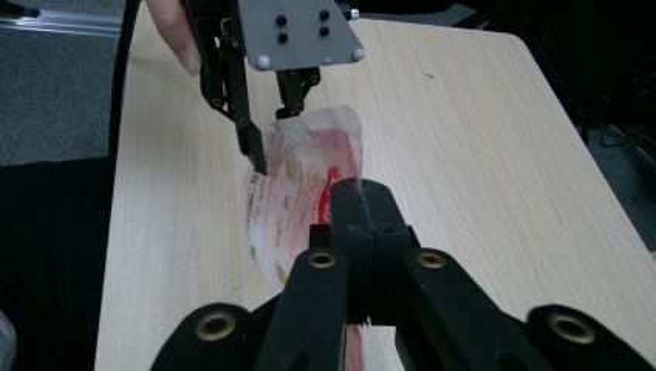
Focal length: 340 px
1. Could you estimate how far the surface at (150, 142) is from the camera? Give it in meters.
about 0.330 meters
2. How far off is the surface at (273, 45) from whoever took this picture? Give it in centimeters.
about 15.2 centimeters
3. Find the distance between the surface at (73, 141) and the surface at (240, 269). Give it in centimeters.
about 96.3 centimeters
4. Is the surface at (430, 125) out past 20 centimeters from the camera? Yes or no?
yes
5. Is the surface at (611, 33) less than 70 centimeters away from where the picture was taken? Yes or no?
no
